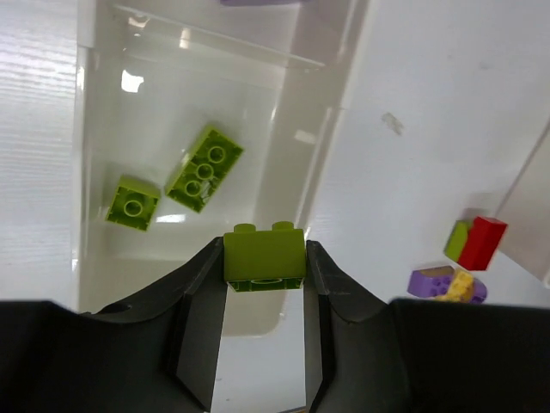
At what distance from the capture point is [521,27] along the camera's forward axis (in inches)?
13.35

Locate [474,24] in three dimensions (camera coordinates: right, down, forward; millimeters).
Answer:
(191, -177, 320)

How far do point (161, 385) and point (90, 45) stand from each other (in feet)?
0.500

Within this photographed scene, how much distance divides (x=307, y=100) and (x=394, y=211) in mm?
193

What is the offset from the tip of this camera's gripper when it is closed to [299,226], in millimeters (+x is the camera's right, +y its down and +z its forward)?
(23, -5, 91)

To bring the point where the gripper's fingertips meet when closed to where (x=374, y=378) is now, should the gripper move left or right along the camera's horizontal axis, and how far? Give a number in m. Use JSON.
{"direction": "right", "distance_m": 0.019}

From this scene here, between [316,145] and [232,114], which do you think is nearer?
[316,145]

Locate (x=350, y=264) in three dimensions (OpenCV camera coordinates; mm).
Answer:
(86, 63, 386)

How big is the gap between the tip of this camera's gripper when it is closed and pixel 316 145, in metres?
0.103

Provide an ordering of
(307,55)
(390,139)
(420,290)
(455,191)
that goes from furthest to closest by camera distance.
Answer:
(420,290)
(455,191)
(390,139)
(307,55)

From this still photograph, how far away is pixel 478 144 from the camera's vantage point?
38.2 centimetres

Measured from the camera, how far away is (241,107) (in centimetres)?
27.3

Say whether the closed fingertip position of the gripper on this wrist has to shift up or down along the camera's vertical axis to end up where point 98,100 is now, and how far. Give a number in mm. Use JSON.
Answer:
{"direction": "up", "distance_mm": 77}

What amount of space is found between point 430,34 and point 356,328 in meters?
0.346

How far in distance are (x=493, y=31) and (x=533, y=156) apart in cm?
17.5

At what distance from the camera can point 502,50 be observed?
342mm

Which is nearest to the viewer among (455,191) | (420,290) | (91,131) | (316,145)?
(91,131)

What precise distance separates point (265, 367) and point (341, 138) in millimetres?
282

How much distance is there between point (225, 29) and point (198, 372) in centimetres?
23.6

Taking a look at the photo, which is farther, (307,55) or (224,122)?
(224,122)

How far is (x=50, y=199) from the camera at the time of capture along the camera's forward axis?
0.254m

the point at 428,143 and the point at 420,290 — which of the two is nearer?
the point at 428,143

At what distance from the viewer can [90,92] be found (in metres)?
0.166

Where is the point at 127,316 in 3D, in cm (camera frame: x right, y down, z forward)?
(-2.8, 2.0, 6.4)

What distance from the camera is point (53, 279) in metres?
0.278

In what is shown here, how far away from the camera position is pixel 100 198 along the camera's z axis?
242 mm

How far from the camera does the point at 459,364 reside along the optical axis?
0.030m
